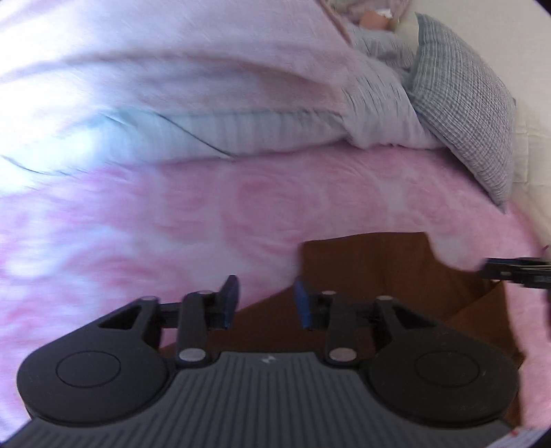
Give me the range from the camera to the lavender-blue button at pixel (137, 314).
The camera can't see the lavender-blue button from here.
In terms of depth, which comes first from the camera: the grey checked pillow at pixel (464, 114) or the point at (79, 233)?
The point at (79, 233) is closer to the camera.
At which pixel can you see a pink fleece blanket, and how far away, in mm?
(240, 213), 243 mm
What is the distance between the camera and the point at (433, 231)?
Close to 307 mm.
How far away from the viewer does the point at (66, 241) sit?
Estimated at 175 mm.
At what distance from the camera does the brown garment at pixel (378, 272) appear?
The brown garment at pixel (378, 272) sits about 232 mm away.
